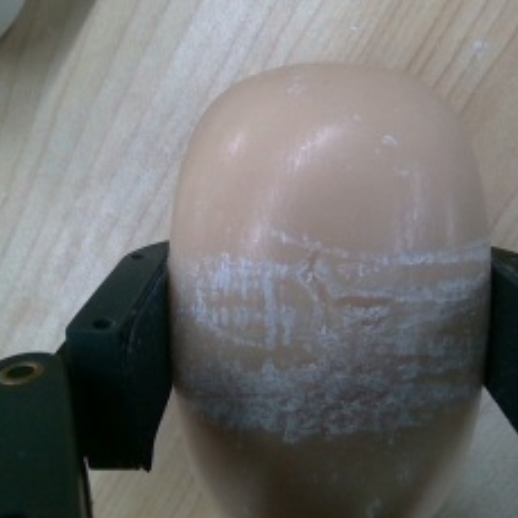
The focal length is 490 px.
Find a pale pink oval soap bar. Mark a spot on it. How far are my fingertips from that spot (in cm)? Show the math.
Where the fingertips would meet: at (317, 280), depth ≈ 11.2 cm
Pale pink oval soap bar: at (329, 265), depth ≈ 6.5 cm
Ahead = object depth - fingertip depth = 6.5 - 11.2 = -4.7 cm
Right of the fingertips ≈ -0.3 cm
Down from the fingertips ≈ -0.3 cm
Total distance = √(ahead² + right² + down²) = √((-4.7)² + (-0.3)² + (-0.3)²) = 4.7 cm
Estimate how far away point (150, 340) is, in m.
0.07
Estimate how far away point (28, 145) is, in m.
0.12
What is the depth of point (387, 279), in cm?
6.5
